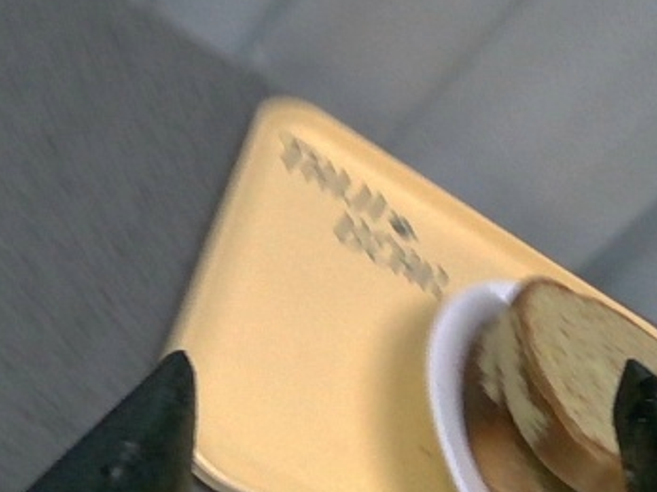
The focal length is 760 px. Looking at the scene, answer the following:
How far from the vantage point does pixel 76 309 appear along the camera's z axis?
0.864 ft

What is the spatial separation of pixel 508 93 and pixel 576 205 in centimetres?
9.2

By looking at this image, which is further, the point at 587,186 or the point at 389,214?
the point at 587,186

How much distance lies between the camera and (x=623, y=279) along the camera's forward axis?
20.56 inches

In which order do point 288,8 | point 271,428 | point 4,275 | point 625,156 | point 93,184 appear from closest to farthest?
point 4,275
point 271,428
point 93,184
point 288,8
point 625,156

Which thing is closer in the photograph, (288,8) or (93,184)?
(93,184)

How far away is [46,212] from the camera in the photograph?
28.3 centimetres

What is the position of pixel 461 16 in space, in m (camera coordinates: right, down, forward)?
(0.069, -0.120, 0.392)

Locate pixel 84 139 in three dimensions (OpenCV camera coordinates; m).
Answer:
(-0.103, -0.045, 0.320)

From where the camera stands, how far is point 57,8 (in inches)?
14.21

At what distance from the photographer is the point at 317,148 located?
41.7 centimetres

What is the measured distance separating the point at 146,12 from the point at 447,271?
8.48 inches

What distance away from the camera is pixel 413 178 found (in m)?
0.441

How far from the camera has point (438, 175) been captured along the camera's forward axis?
18.38 inches

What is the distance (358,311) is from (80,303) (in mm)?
131

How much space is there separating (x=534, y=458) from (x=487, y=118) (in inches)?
9.10

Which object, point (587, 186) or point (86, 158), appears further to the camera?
point (587, 186)

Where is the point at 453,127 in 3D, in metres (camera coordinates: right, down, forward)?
(0.074, -0.070, 0.444)

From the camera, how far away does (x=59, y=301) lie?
261 mm

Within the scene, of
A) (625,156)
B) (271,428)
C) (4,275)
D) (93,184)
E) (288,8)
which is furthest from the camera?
(625,156)

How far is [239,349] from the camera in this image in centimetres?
29.2

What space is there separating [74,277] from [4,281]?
0.025 metres
